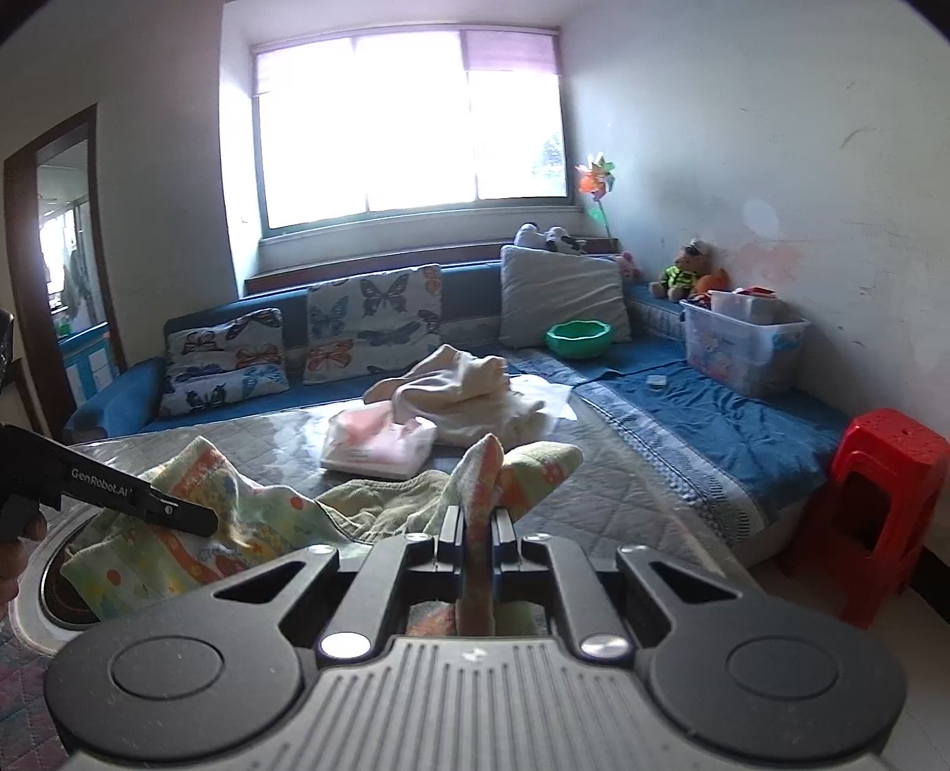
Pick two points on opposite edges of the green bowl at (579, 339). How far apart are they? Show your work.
Physical size ≈ 27.3 cm
Edge pixels: (544, 340), (611, 340)
Size in the image = 611 - 544 = 67 px
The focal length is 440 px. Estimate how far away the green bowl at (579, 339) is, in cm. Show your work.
Depth = focal length * physical size / size in the image = 440 * 27.3 / 67 = 179.3 cm
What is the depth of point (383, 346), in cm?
186.6
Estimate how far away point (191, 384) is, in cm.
164.0
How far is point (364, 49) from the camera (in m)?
2.12
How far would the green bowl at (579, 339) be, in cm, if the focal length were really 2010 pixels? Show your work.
Depth = focal length * physical size / size in the image = 2010 * 27.3 / 67 = 819.0 cm
